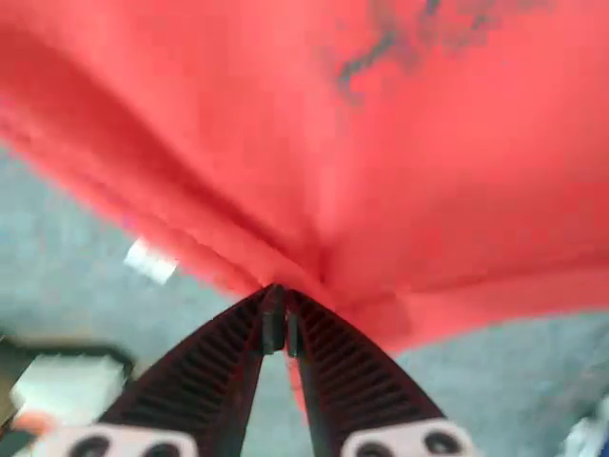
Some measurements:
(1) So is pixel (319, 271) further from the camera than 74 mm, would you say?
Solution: Yes.
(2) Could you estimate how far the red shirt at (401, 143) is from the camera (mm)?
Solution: Its depth is about 110 mm.
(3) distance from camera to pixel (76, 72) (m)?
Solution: I'd say 0.119 m.
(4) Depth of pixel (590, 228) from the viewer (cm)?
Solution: That's 11.3 cm.
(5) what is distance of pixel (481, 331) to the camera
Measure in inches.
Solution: Looks like 5.7 in.
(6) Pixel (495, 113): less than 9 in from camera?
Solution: Yes.
